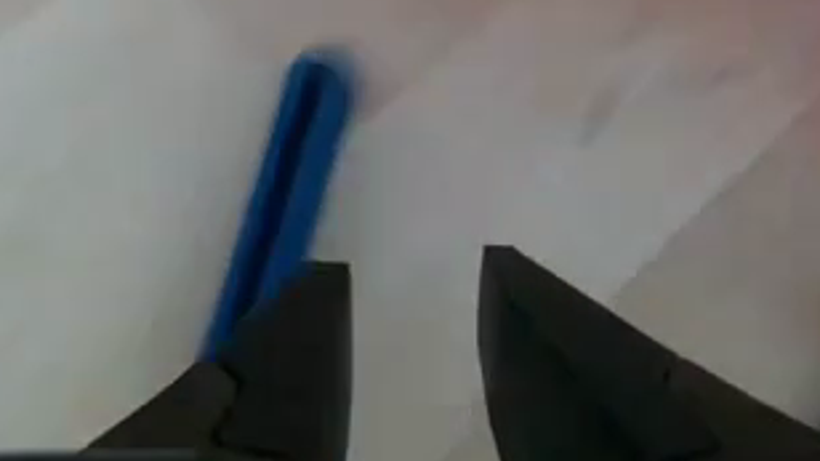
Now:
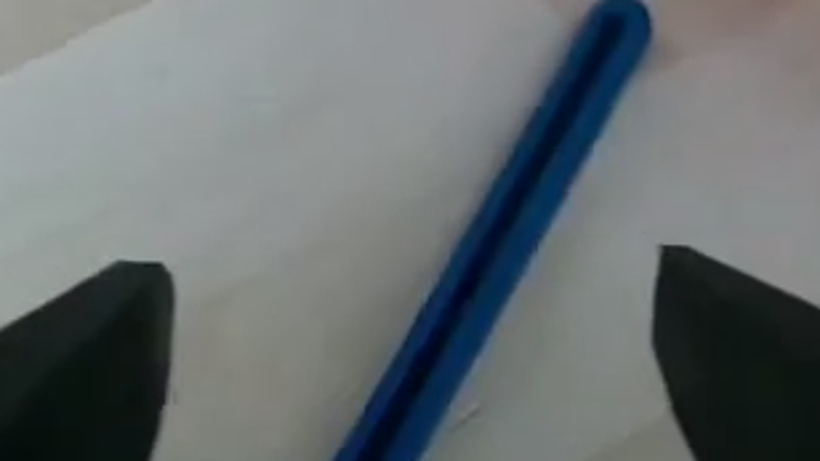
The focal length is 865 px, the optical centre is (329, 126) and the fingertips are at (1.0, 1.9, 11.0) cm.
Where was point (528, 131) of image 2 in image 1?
[255, 197]
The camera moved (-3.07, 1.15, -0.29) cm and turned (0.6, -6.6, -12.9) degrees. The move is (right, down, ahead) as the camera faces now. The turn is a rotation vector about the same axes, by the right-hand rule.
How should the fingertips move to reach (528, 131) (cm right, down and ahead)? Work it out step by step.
Same point in image 1: (255, 197)
Lens distortion: small
Without the rotation = (255, 197) rotated by (-0.6, 6.6, 12.9) degrees = (339, 199)
Shift in x = 339 - 528 = -189 px
Pixels from centre = 339 - 329 = 10 px
Depth = (focal length × move right - pixels from centre × move ahead) / shift = (865 × (-3.07) - 10 × (-0.29)) / (-189) = (-2655.55 - (-2.9)) / (-189) = -2652.65 / (-189) = 14.0 cm
Right of the camera = (x - centre x) × depth / focal length = (528 - 329) × 14.0 / 865 = 3.2 cm
Down from the camera = (y - centre y) × depth / focal length = (131 - 126) × 14.0 / 865 = 0.1 cm
From the fingertips = (right, down, depth) - fingertips = (3.2, 0.1, 14.0) - (1.0, 1.9, 11.0) = (2.2, -1.8, 3.0) cm
Would closing now pinch that exact spot? no
